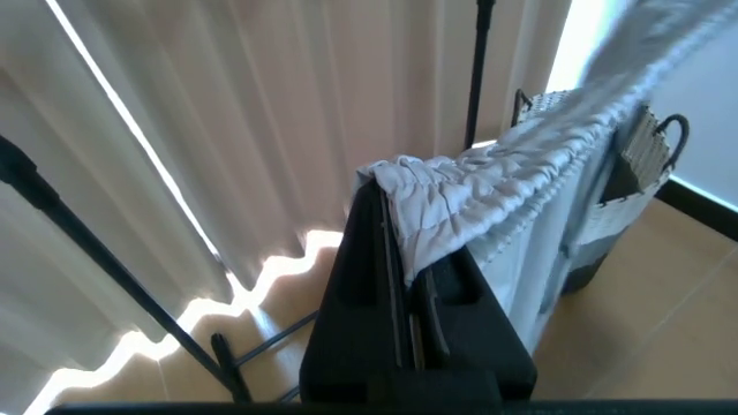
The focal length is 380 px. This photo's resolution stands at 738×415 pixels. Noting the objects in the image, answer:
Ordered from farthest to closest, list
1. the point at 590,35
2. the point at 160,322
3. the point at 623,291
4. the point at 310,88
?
1. the point at 590,35
2. the point at 623,291
3. the point at 310,88
4. the point at 160,322

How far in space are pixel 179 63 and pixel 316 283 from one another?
74.9 cm

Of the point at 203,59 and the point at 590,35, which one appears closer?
the point at 203,59

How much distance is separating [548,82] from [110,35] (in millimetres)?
1483

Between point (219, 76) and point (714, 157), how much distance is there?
4.668 feet

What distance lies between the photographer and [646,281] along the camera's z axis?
1103 mm

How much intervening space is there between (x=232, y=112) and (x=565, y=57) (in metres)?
1.27

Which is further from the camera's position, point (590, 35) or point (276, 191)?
point (590, 35)

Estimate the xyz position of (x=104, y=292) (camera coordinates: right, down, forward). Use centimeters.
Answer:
(-65.8, 21.6, 94.0)

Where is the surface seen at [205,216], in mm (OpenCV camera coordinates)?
(-415, 25, 973)

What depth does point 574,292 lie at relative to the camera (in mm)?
1095

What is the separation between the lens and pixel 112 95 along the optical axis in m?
0.69

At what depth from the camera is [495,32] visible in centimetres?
119.5

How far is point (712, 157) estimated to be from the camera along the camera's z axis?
1153mm

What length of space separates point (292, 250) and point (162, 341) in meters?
0.46

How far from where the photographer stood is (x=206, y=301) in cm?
115.7

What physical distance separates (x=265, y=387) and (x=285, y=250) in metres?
0.40

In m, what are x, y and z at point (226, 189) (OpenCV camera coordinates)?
(-0.363, -0.044, 0.978)

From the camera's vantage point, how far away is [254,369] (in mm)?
1044

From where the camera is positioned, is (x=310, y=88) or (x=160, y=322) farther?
(x=310, y=88)

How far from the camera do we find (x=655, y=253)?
116.6 centimetres

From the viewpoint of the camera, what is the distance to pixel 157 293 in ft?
3.44

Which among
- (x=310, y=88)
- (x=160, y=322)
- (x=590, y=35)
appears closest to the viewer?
(x=160, y=322)
